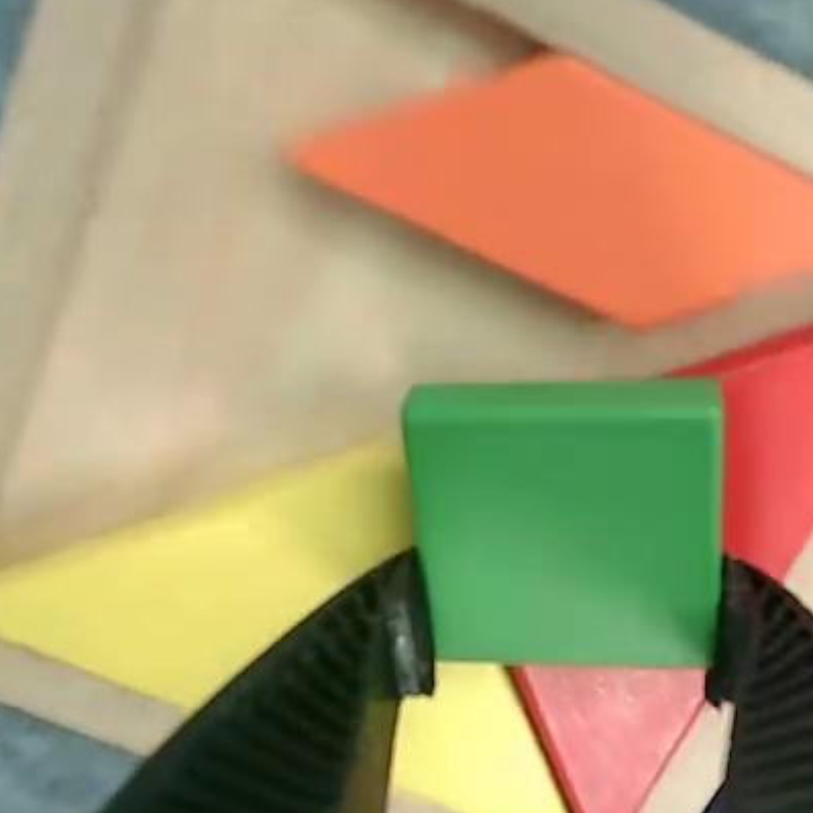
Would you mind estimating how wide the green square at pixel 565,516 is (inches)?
1.4 in

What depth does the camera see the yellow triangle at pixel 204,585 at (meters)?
0.123 m

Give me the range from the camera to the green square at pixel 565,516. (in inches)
4.1 in

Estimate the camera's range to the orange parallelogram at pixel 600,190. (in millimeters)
107 mm

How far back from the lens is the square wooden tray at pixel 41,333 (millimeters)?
119 mm

